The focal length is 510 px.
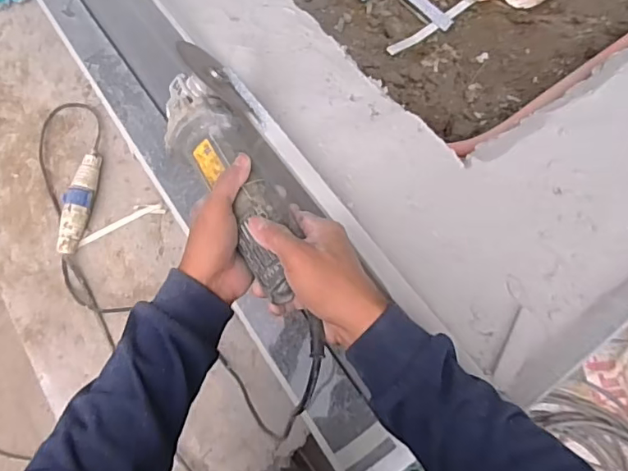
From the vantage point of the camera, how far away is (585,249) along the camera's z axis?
543 mm

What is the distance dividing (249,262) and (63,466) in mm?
205

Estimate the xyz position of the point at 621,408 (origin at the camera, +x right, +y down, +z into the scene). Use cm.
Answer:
(68.3, 38.0, 135.2)

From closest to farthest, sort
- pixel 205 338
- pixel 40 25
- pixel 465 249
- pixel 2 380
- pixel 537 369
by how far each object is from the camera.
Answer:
1. pixel 205 338
2. pixel 537 369
3. pixel 465 249
4. pixel 40 25
5. pixel 2 380

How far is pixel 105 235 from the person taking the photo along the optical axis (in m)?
0.953

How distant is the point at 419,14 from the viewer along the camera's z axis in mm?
827

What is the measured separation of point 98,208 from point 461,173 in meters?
0.721

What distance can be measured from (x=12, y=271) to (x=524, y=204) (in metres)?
0.876

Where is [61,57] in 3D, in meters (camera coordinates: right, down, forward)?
(-0.579, -0.409, 1.071)

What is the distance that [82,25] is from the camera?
3.437 feet

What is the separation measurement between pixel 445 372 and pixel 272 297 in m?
0.147

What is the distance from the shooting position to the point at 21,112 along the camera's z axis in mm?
1025

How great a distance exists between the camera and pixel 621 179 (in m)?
0.580

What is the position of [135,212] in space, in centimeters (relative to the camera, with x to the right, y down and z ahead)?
(-35.0, -4.5, 96.4)

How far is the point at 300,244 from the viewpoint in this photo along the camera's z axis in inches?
16.20

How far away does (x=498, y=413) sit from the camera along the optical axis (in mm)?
381

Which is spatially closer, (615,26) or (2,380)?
(615,26)

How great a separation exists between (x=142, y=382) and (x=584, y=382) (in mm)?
1261

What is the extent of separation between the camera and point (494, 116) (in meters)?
0.760

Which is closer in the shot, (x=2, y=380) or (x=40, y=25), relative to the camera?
(x=40, y=25)

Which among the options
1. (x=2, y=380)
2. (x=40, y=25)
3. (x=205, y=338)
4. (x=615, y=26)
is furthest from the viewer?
(x=2, y=380)

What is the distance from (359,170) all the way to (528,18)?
483mm

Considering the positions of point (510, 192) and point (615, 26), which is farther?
point (615, 26)
